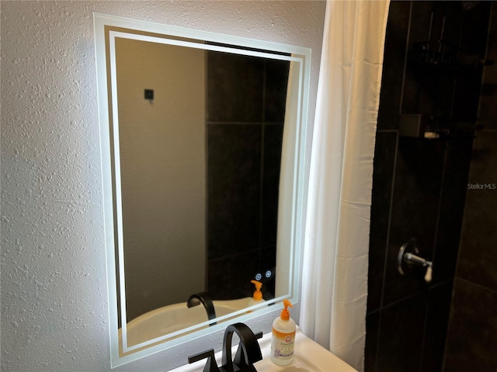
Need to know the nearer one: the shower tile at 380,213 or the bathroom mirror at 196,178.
the bathroom mirror
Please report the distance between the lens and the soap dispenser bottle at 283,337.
about 1.54m
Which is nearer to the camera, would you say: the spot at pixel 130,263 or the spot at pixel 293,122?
the spot at pixel 130,263
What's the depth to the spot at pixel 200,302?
about 1.56m
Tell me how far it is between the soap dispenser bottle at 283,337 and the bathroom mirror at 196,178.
about 0.49m
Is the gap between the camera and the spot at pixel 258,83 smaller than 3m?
yes
